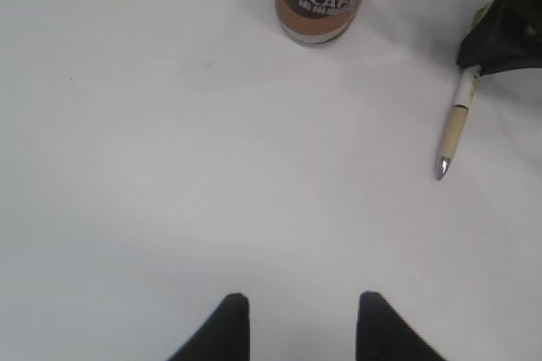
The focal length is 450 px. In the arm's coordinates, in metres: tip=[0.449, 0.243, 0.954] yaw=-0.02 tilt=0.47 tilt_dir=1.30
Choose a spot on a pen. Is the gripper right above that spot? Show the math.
Pen: pixel (455, 125)
Spot straight below the gripper: (264, 277)
Gap right in the image ≈ 0.134 m
Gap up in the image ≈ 0.109 m
Image right, in the arm's axes = (cos(yaw), sin(yaw)) = (cos(-0.02), sin(-0.02)) = (1.000, -0.020)
Image up, in the arm's axes = (-sin(yaw), cos(yaw)) = (0.020, 1.000)
Move = gap right × image right + gap up × image up = 0.134 × (1.000, -0.020) + 0.109 × (0.020, 1.000) = (0.136, 0.106) m
New position = tip + move = (0.449, 0.243) + (0.136, 0.106) = (0.585, 0.349) m
Distance to move = √(0.136² + 0.106²) = 0.172 m
Lined up (within 0.02 m)? 0.172 ≥ 0.02, so no
